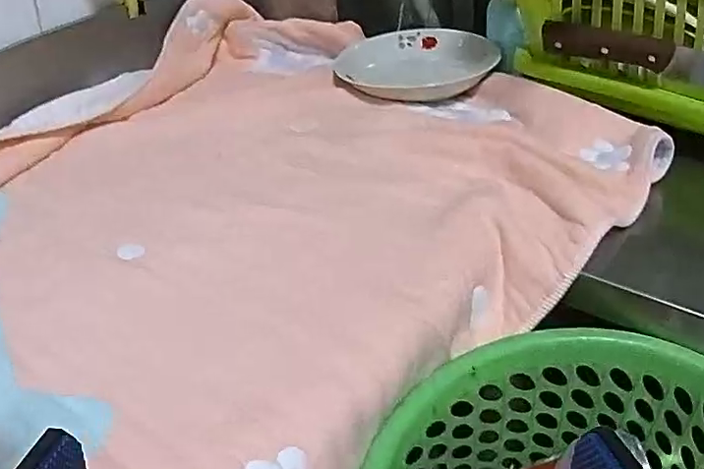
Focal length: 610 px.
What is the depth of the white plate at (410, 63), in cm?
67.3
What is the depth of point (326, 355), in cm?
32.1
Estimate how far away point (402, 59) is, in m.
0.68
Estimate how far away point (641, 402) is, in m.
0.36
